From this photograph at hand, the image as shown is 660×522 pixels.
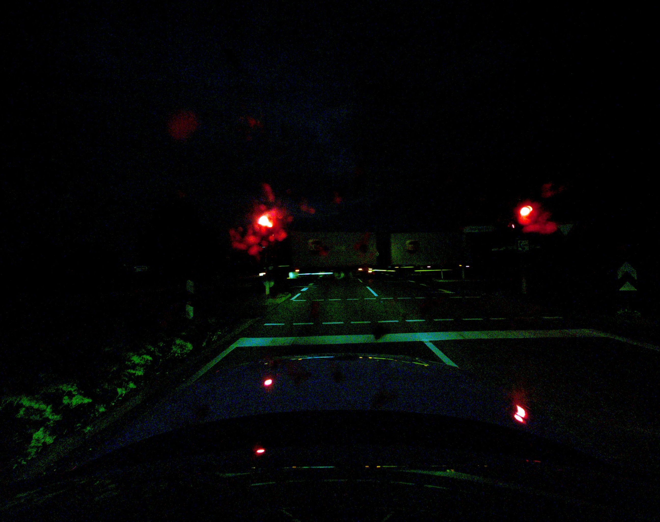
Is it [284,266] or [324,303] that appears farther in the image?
[284,266]

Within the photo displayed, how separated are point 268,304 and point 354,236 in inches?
523

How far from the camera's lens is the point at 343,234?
816 inches

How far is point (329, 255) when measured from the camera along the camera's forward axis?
2030 centimetres

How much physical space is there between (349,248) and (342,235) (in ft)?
4.14

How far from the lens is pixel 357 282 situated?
17.5m

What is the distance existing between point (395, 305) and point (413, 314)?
1.26 meters

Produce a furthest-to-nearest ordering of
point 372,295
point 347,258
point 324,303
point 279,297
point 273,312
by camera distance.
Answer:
point 347,258
point 372,295
point 279,297
point 324,303
point 273,312

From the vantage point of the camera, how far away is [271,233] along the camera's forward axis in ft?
35.3

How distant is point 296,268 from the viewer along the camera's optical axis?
66.2 ft

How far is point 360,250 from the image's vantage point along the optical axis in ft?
69.3

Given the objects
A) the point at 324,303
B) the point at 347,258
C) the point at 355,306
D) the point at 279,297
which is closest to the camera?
the point at 355,306

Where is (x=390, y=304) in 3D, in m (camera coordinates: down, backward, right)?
(1.52, -8.44, 1.93)

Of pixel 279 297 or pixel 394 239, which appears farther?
pixel 394 239

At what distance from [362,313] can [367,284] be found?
338 inches

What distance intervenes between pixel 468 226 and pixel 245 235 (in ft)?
94.4

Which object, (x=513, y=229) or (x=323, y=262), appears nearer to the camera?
(x=513, y=229)

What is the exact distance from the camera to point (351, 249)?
68.5 ft

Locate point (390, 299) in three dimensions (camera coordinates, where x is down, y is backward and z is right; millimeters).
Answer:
(1522, -9537, 2166)

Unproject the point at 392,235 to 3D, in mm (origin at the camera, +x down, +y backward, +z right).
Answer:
(-2109, -21917, 5156)

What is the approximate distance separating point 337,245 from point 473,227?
402 inches

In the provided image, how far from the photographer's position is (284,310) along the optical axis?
7.78 metres

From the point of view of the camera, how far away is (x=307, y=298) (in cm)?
1039
